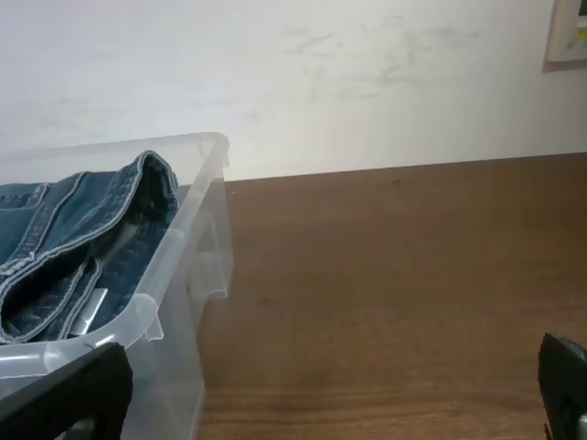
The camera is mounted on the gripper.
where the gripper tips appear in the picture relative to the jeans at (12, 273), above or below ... below
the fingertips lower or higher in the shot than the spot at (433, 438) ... higher
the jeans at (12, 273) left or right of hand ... left
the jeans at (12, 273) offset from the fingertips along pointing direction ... 9.2 cm
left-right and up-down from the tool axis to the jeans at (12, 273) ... 15.1 cm to the left, 3.4 cm down
